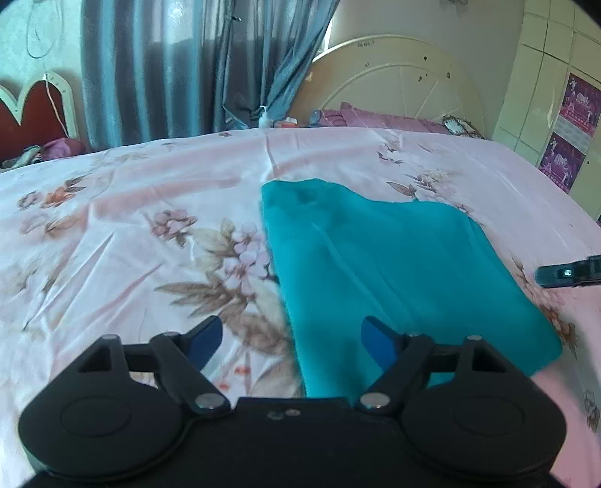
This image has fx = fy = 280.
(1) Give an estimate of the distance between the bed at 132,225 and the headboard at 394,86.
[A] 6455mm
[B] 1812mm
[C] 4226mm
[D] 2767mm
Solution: B
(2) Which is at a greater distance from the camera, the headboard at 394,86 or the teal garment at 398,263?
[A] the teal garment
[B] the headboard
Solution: B
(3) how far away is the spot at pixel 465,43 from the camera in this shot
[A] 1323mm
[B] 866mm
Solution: A
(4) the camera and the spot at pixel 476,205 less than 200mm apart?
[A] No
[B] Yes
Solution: A
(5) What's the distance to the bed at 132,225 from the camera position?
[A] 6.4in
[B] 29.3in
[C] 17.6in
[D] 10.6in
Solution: D
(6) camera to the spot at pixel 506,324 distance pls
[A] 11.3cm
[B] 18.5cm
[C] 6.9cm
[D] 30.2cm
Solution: B
